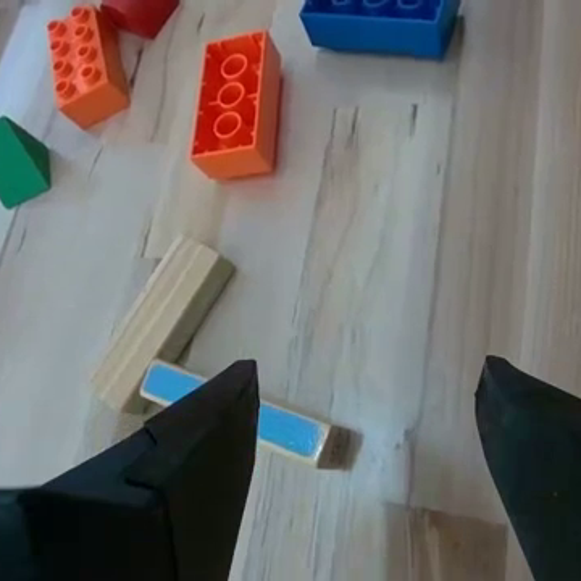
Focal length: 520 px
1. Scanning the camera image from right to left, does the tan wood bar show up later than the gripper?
yes
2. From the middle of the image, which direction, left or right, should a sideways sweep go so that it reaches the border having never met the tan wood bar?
right
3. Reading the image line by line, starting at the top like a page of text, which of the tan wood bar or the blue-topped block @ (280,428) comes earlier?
the tan wood bar
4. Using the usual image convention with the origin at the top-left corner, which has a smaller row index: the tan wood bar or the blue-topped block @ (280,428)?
the tan wood bar
